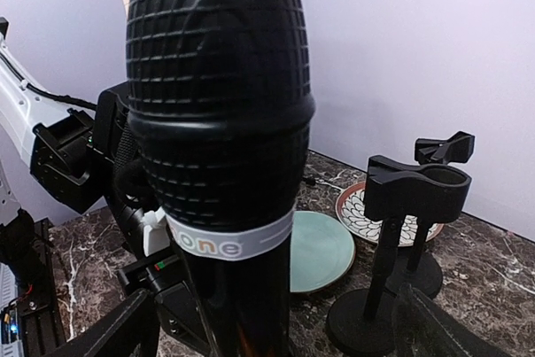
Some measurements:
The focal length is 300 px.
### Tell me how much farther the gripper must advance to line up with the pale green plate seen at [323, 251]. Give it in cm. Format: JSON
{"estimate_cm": 30.2}

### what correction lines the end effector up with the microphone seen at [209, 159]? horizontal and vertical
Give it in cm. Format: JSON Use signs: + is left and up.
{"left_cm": 1.4, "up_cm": 5.9}

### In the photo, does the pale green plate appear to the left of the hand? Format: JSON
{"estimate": false}

